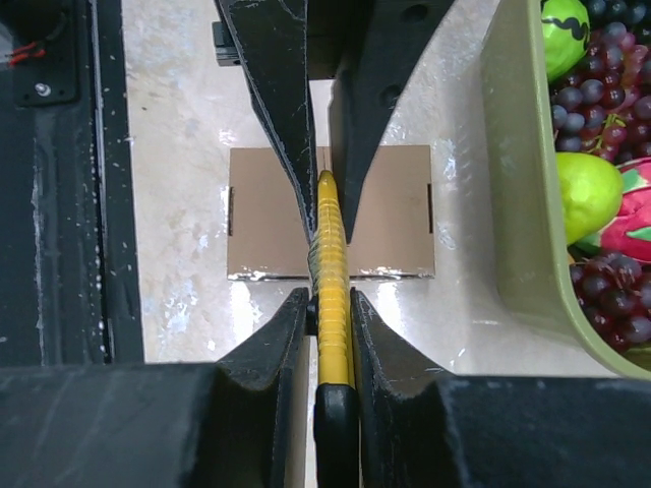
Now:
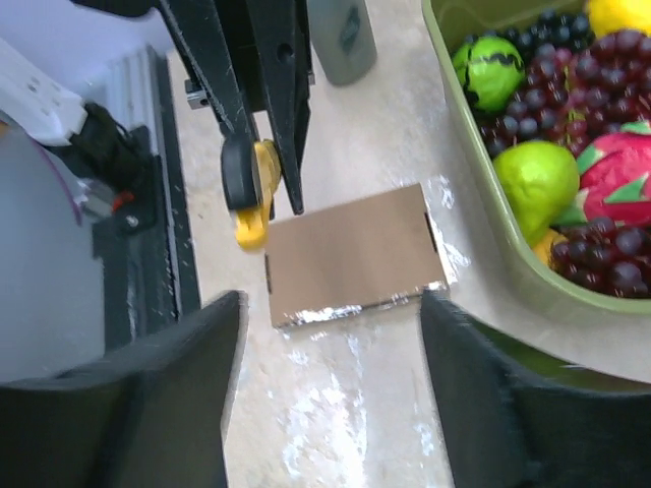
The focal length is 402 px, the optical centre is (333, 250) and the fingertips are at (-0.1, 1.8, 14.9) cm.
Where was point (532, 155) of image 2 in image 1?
[588, 172]
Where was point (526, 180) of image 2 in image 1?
[574, 199]
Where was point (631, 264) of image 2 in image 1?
[648, 320]
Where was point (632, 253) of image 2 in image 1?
[649, 307]
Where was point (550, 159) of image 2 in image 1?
[606, 183]
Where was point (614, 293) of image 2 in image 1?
[613, 339]
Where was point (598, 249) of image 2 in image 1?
[621, 296]
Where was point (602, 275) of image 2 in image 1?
[613, 320]
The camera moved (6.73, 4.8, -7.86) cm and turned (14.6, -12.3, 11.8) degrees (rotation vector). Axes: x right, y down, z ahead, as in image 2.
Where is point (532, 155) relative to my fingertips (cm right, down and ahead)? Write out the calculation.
Match in image 1: (588, 172)
Lens distortion: small
Corrected for the turn = (588, 172) rotated by (-14.6, 12.3, -11.8) degrees = (702, 204)
Disparity in x = 702 − 532 = 170 px
Pixels from centre = 702 − 333 = 369 px
Depth = (focal length × move right − pixels from centre × move ahead) / disparity = (402 × 6.73 − 369 × (-7.86)) / 170 = (2705.46 − (-2900.34)) / 170 = 5605.8 / 170 = 33.0 cm
Right of the camera ≈ 16.5 cm
Down from the camera ≈ -7.9 cm
From the fingertips = (right, down, depth) − fingertips = (16.5, -7.9, 33.0) − (-0.1, 1.8, 14.9) = (16.6, -9.7, 18.1) cm
If I closed now, would that point be between the fingertips? no
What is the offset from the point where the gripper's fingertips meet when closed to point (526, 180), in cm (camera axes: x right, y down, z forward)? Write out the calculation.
Match in image 1: (574, 199)
Lens distortion: small
Corrected for the turn = (574, 199) rotated by (-14.6, 12.3, -11.8) degrees = (697, 236)
Disparity in x = 697 − 526 = 171 px
Pixels from centre = 697 − 333 = 364 px
Depth = (focal length × move right − pixels from centre × move ahead) / disparity = (402 × 6.73 − 364 × (-7.86)) / 171 = (2705.46 − (-2861.04)) / 171 = 5566.5 / 171 = 32.6 cm
Right of the camera ≈ 15.8 cm
Down from the camera ≈ -5.7 cm
From the fingertips = (right, down, depth) − fingertips = (15.8, -5.7, 32.6) − (-0.1, 1.8, 14.9) = (15.9, -7.5, 17.7) cm
If I closed now, would that point be between the fingertips? no
